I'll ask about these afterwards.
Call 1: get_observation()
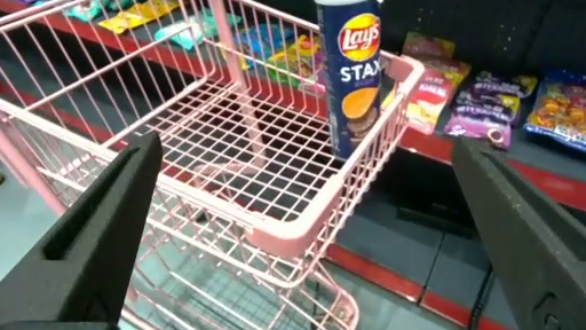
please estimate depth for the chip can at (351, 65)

40.4 cm.

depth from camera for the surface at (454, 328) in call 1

93.5 cm.

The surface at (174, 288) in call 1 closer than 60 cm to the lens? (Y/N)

N.

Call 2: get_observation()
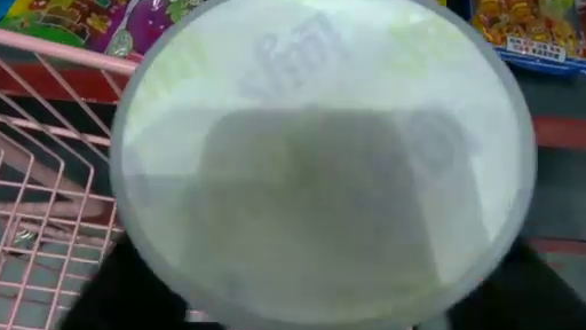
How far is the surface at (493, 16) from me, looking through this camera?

47.0 cm.

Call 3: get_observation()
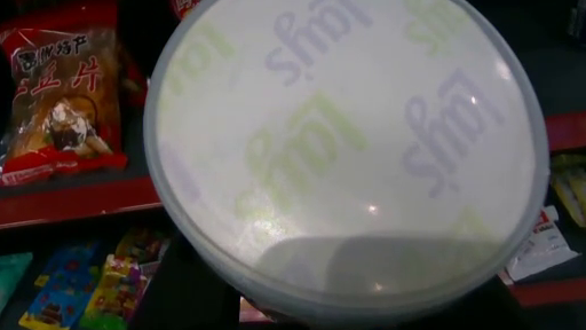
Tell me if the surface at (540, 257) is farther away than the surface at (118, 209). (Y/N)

Y.

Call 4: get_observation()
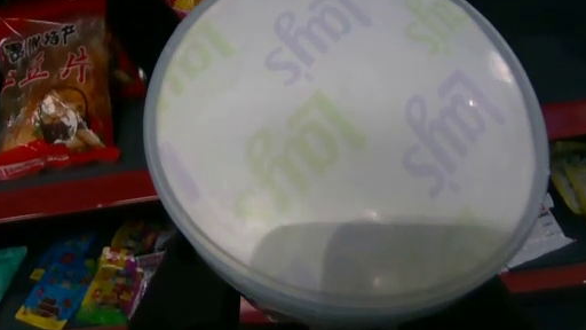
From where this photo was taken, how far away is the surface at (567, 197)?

80.2 cm.

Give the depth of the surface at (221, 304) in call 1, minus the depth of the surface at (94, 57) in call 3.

46.0 cm.

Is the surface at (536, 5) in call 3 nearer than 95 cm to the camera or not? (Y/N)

Y.

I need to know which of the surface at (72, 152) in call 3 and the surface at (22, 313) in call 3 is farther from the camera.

The surface at (22, 313) in call 3.

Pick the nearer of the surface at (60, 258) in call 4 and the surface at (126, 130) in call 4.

The surface at (126, 130) in call 4.

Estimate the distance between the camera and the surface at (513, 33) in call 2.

46.3 cm.

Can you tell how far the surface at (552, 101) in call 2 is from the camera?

46.8 cm.

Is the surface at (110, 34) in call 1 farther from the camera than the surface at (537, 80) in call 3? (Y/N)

Y.

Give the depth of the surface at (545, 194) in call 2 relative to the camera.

91.3 cm.

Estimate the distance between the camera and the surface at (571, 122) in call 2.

46.4 cm.

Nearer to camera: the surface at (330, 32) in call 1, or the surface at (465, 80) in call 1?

The surface at (330, 32) in call 1.

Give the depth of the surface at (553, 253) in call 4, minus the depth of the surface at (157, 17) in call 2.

31.5 cm.

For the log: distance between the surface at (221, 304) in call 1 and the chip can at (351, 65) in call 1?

76.6 cm.

